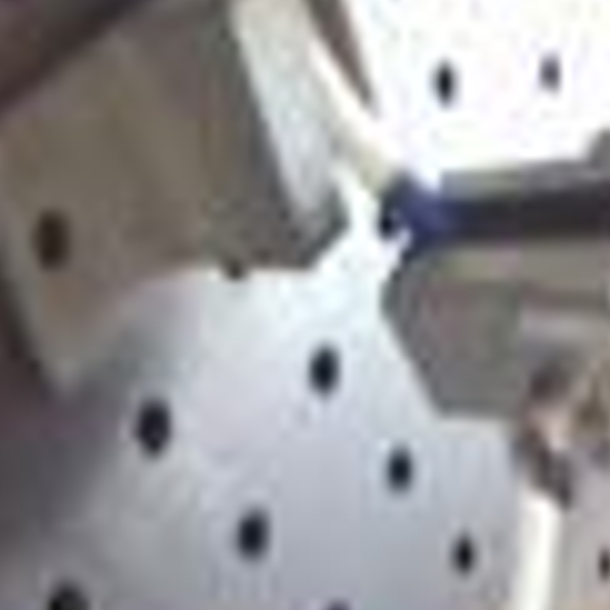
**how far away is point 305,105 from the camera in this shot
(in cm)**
I'd estimate 13.7 cm.

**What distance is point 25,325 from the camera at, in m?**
Roughly 0.141 m from the viewpoint.

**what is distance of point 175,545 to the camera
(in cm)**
Roughly 16.2 cm from the viewpoint.

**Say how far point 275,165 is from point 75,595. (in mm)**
My estimate is 58 mm.

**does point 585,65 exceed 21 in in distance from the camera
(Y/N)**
N

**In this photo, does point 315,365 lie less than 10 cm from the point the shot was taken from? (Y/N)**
N

